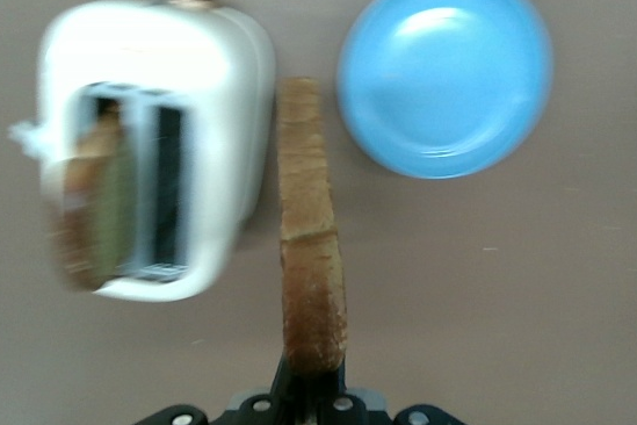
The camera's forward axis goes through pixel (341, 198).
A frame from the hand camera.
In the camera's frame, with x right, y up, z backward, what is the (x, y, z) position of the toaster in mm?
(-83, 51, -312)
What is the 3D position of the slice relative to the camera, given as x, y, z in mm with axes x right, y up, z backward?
(-8, -15, -122)
